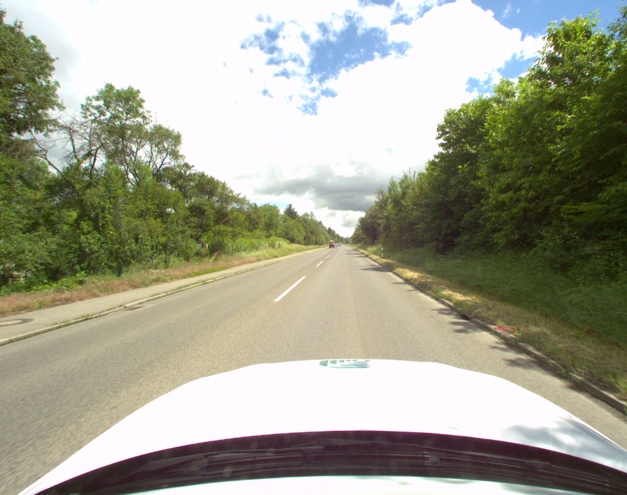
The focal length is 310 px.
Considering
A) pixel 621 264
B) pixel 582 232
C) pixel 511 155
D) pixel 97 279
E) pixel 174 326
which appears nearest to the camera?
pixel 174 326

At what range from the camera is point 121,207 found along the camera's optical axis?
60.3ft

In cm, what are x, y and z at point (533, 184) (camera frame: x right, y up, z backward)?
(681, 191, -908)

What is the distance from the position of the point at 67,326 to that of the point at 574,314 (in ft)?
34.3

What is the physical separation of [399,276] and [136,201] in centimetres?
1771

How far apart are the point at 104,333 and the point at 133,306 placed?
3570 mm

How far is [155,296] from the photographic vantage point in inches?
432

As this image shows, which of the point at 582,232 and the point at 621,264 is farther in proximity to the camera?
the point at 582,232

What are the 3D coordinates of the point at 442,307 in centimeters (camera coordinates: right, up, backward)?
(305, -138, -716)

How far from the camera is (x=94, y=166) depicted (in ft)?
61.3

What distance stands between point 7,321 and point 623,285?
13.2 m

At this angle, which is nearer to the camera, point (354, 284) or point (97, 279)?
point (354, 284)

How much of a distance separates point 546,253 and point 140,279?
47.3 feet

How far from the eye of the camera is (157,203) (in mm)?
22734

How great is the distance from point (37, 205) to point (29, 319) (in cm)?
1561

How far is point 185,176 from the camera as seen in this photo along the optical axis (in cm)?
2659

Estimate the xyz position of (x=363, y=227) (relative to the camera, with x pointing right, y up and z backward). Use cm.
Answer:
(1060, 420, -6425)

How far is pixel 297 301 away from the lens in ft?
27.2

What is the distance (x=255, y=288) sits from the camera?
1146 cm

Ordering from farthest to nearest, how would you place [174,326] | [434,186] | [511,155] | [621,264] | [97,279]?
[434,186] → [97,279] → [511,155] → [621,264] → [174,326]

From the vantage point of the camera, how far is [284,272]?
1785 cm

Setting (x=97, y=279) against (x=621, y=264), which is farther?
(x=97, y=279)

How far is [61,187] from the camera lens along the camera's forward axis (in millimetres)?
21120
